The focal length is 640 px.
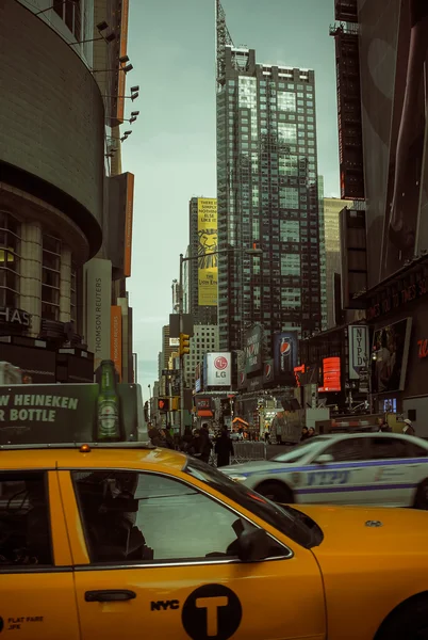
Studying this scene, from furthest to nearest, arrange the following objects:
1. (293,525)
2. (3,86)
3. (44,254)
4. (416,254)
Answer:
(416,254) > (44,254) > (3,86) > (293,525)

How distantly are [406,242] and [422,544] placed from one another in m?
46.8

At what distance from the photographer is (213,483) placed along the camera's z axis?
3688 mm

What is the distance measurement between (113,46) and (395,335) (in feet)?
117

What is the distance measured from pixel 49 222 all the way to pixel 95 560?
30624 millimetres

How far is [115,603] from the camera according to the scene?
3197 mm

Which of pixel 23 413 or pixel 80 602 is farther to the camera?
pixel 23 413

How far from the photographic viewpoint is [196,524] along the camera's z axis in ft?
11.9

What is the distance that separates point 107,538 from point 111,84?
58.3m

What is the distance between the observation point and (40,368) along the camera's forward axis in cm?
3023

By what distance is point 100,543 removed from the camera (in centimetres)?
343

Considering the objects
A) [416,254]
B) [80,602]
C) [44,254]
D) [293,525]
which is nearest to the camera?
[80,602]

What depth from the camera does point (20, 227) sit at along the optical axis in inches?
1226

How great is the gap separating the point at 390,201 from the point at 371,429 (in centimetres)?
3369

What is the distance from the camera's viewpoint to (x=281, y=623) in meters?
3.29

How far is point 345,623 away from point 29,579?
164 cm

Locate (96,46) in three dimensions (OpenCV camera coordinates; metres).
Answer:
(-8.83, -20.49, 48.00)

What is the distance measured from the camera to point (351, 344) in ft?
183

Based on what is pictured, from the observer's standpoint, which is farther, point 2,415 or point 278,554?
point 2,415

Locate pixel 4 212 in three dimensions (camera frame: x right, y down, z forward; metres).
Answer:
(-9.78, -5.00, 29.91)

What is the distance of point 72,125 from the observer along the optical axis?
3231cm

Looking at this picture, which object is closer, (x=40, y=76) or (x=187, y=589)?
(x=187, y=589)

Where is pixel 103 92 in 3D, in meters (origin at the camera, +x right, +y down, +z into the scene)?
(-8.85, -18.26, 51.41)
